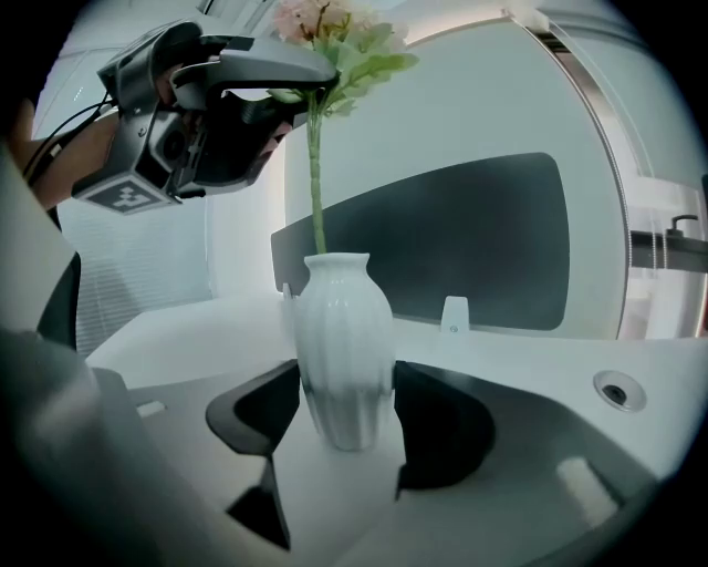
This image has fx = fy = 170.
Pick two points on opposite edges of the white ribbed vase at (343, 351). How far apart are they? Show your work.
Actual size ≈ 5.0 cm
Opposite edges: (297, 358), (394, 345)
Size in the image = √((394 − 297)² + (358 − 345)²) = 98 px
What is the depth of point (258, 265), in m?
0.78
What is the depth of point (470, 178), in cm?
18.1
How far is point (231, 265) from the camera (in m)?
0.70
